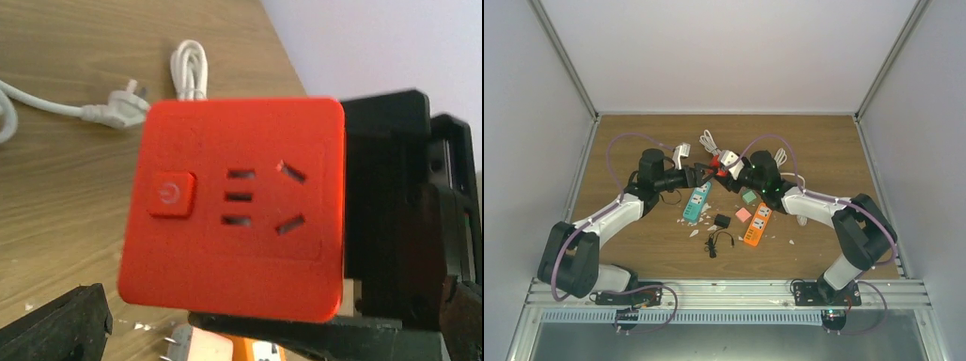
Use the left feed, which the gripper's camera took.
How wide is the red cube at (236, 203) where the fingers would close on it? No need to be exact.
approx. 5 centimetres
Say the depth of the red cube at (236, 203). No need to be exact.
approx. 9 centimetres
